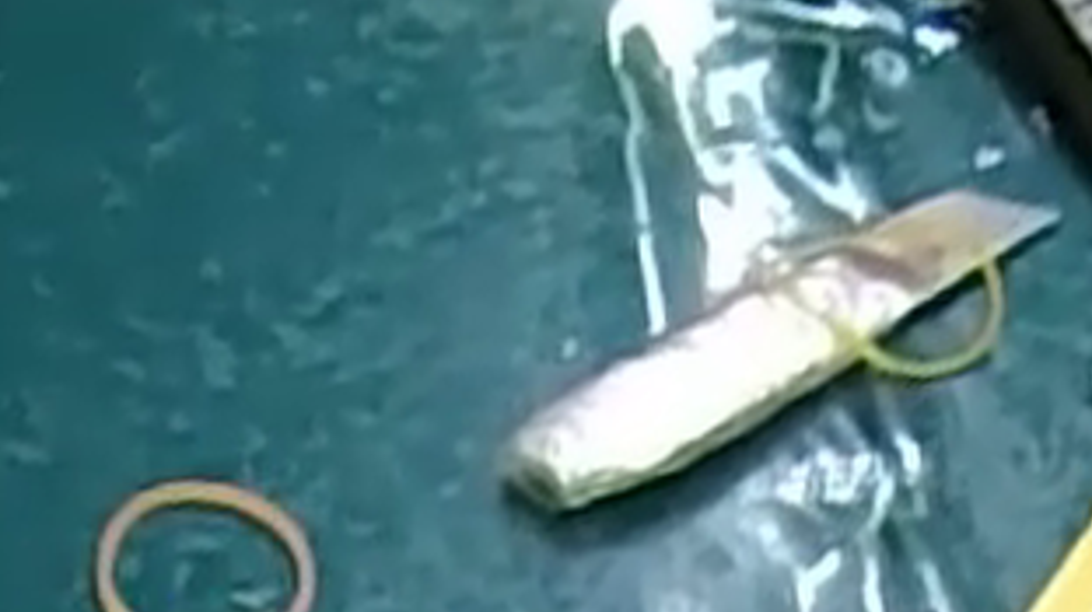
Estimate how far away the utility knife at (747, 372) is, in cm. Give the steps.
Opposite edges: (510, 484), (1022, 202)
Actual size parallel to the image plane ≈ 9.0 cm
Apparent size = sqrt((1022 - 510)^2 + (484 - 202)^2) = 585 px
Focal length ≈ 2660 px
Distance = focal length * actual size / apparent size = 2660 * 9.0 / 585 = 40.9 cm
